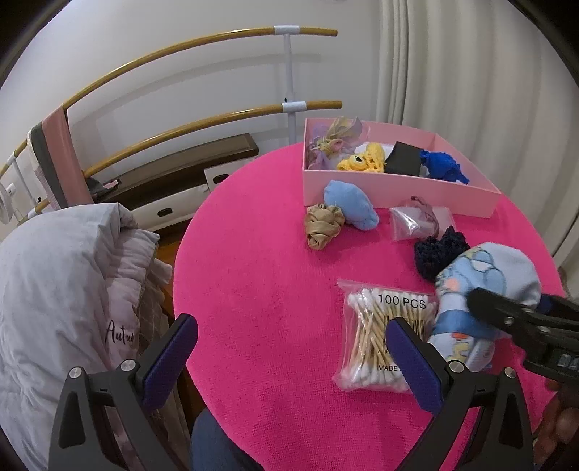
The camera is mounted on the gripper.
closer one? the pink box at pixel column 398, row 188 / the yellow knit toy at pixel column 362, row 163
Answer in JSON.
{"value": "pink box"}
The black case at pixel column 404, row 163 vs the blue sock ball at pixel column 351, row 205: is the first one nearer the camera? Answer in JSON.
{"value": false}
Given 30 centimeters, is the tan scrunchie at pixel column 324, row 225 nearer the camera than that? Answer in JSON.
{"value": true}
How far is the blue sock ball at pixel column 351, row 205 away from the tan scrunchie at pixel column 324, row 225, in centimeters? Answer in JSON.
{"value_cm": 3.2}
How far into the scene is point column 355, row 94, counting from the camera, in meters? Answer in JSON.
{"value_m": 1.307}
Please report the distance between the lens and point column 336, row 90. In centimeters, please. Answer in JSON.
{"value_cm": 126.3}
